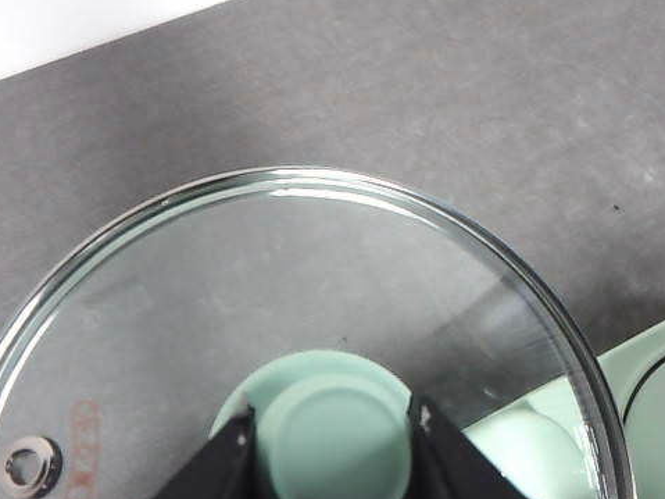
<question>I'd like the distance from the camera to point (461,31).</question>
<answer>51.5 centimetres</answer>
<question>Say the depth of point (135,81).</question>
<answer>47.9 centimetres</answer>
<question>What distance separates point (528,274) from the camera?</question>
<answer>17.1 centimetres</answer>
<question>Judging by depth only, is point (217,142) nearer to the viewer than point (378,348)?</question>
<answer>no</answer>
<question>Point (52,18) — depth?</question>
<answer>44.9 centimetres</answer>
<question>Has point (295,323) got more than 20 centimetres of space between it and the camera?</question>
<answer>yes</answer>
